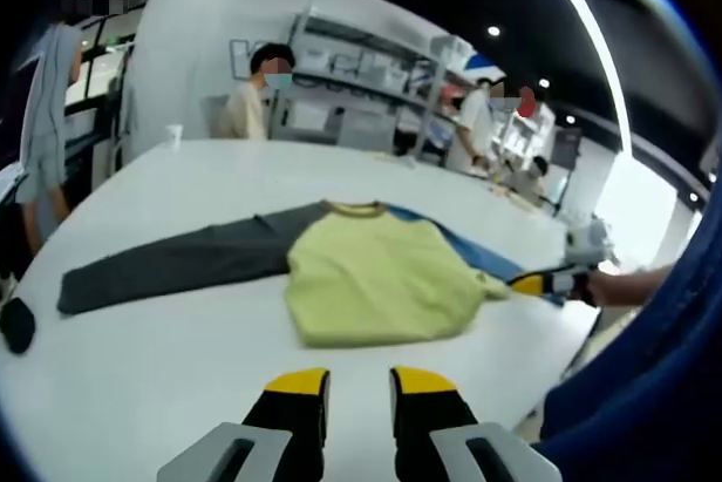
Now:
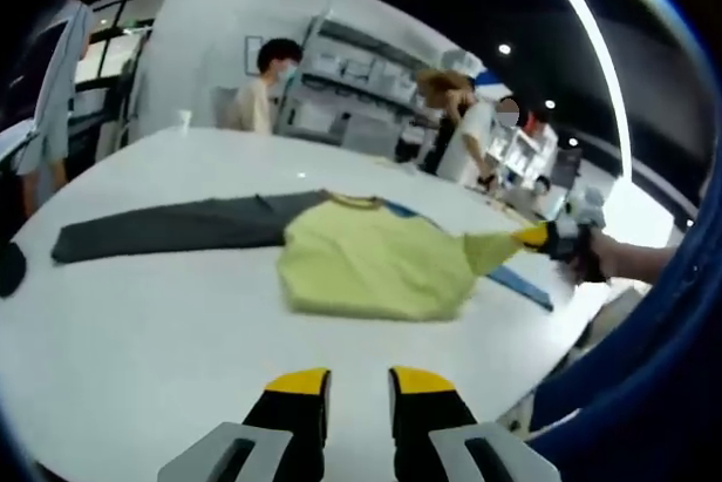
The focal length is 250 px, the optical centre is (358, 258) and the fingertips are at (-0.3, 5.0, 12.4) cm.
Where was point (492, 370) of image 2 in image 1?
[503, 380]
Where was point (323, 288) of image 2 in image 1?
[333, 318]
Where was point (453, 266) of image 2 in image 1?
[462, 279]
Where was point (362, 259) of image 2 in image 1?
[370, 280]
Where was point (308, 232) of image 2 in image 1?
[313, 256]
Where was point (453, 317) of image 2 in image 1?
[464, 331]
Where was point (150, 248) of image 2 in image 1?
[154, 290]
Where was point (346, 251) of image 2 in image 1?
[352, 272]
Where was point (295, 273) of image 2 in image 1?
[304, 304]
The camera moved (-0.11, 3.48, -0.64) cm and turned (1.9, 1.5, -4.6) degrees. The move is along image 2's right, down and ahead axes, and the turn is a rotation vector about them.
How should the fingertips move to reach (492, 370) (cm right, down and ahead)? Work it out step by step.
Same point in image 1: (503, 380)
Lens distortion: too large to triangulate
Estimated depth: about 22.1 cm
Right of the camera: about 14.4 cm
Down from the camera: about 12.0 cm
From the fingertips = (right, down, depth) - fingertips = (14.4, 12.0, 22.1) - (-0.3, 5.0, 12.4) = (14.7, 7.0, 9.7) cm
Between the fingers? no
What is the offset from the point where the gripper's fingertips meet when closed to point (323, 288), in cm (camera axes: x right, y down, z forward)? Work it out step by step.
Same point in image 1: (333, 318)
Lens distortion: small
Without the rotation = (333, 318) rotated by (-1.9, -1.5, 4.6) degrees = (321, 325)
Shift in y = 325 - 288 = 37 px
Pixels from centre = 325 - 258 = 67 px
Depth = (focal length * move down - pixels from centre * move ahead) / shift = (250 * 3.48 - 67 * (-0.64)) / 37 = (870 - (-42.88)) / 37 = 912.88 / 37 = 24.7 cm
Right of the camera = (x - centre x) * depth / focal length = (323 - 358) * 24.7 / 250 = -3.5 cm
Down from the camera = (y - centre y) * depth / focal length = (288 - 258) * 24.7 / 250 = 3.0 cm
From the fingertips = (right, down, depth) - fingertips = (-3.5, 3.0, 24.7) - (-0.3, 5.0, 12.4) = (-3.2, -2.0, 12.3) cm
Between the fingers? no
